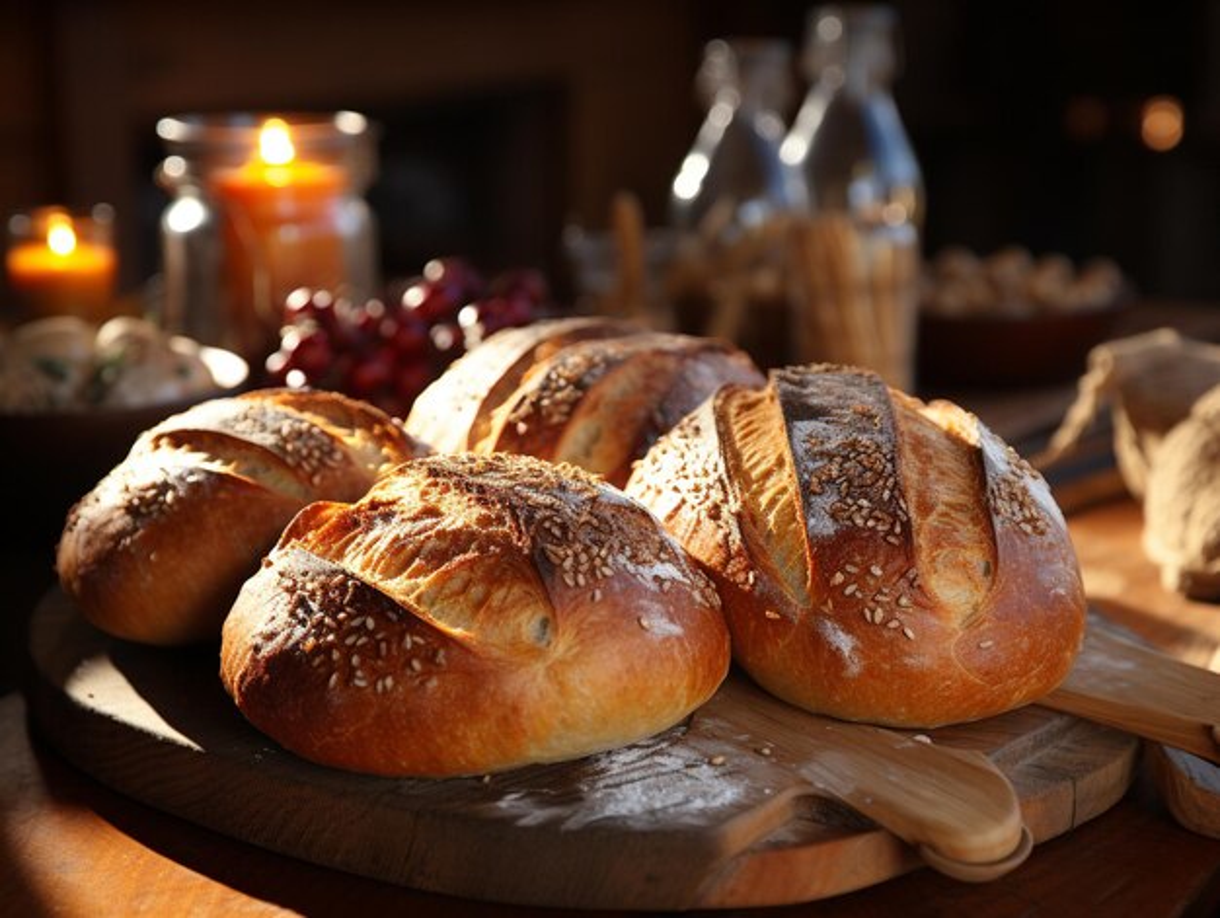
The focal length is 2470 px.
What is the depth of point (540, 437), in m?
0.92
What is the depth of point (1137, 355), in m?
1.08
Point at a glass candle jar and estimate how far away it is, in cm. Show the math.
Location: (262, 221)
Endpoints: (186, 332), (340, 112)
Size in pixels = √((340 − 186)² + (332 − 112)²) = 269 px
True size ≈ 13.2 cm
Depth = focal length × true size ÷ size in pixels = 2470 × 13.2 ÷ 269 = 121.2 cm
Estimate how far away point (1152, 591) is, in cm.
98.8
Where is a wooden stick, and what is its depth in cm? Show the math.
Location: (630, 254)
Endpoints: (624, 191), (634, 316)
Size in pixels = √((634 − 624)² + (316 − 191)²) = 125 px
True size ≈ 6.3 cm
Depth = focal length × true size ÷ size in pixels = 2470 × 6.3 ÷ 125 = 124.5 cm
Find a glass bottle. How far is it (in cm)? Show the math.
Location: (733, 199)
Endpoints: (725, 336), (741, 39)
Size in pixels = √((741 − 725)² + (336 − 39)²) = 297 px
True size ≈ 16.1 cm
Depth = focal length × true size ÷ size in pixels = 2470 × 16.1 ÷ 297 = 133.9 cm
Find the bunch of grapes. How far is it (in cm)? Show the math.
Location: (398, 332)
Endpoints: (267, 369), (546, 291)
Size in pixels = √((546 − 267)² + (369 − 291)²) = 290 px
True size ≈ 12.9 cm
Depth = focal length × true size ÷ size in pixels = 2470 × 12.9 ÷ 290 = 109.9 cm
